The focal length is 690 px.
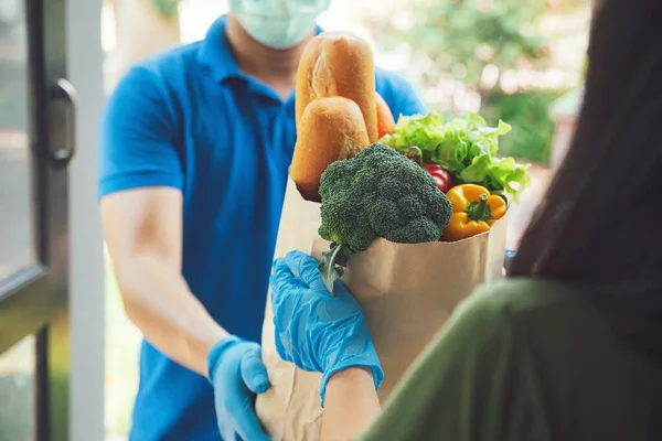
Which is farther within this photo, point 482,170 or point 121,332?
point 121,332

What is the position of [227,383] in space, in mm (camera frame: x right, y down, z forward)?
(-159, 250, 1066)

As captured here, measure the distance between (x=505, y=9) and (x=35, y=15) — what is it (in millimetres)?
3543

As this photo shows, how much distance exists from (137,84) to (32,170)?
76 centimetres

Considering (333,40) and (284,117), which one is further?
(284,117)

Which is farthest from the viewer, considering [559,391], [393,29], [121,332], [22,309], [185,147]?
[393,29]

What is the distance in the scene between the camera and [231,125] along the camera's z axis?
1.26 metres

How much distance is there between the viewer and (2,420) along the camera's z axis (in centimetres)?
206

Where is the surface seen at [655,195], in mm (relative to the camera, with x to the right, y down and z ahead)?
(232, -18, 495)

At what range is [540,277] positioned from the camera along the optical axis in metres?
0.54

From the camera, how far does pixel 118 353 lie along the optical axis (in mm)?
3590

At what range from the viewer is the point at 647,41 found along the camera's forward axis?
19.1 inches

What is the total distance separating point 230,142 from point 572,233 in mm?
841

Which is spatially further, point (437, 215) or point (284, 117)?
point (284, 117)

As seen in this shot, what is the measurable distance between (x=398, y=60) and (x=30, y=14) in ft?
11.5

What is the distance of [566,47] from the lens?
5.01 meters

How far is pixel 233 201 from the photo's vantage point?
1.25 meters

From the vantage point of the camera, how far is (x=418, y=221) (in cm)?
82

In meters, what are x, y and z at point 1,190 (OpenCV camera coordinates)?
(-0.87, -0.08, 1.84)

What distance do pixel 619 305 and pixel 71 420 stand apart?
2117 millimetres

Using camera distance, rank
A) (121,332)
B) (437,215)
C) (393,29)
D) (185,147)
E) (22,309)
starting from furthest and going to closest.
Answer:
(393,29), (121,332), (22,309), (185,147), (437,215)

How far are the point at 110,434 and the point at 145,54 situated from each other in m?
1.87

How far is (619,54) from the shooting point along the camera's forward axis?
490 millimetres
